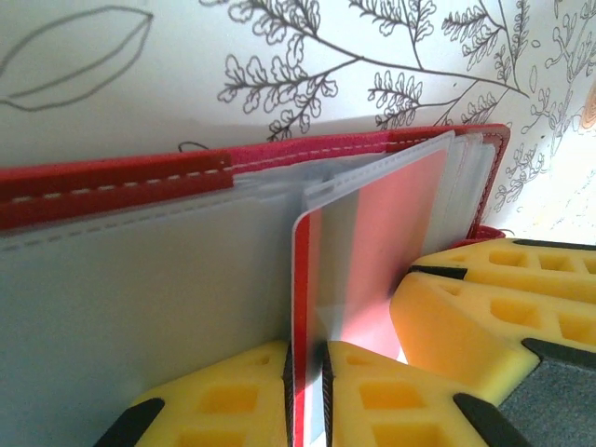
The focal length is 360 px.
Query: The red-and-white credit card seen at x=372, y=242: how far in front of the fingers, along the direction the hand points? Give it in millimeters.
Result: 9
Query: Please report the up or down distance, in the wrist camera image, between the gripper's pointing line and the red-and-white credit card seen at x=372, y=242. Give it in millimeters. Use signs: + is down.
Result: -29
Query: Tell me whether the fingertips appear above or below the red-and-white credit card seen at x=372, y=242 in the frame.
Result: below
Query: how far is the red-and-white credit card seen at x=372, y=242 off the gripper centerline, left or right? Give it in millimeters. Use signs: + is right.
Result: 16
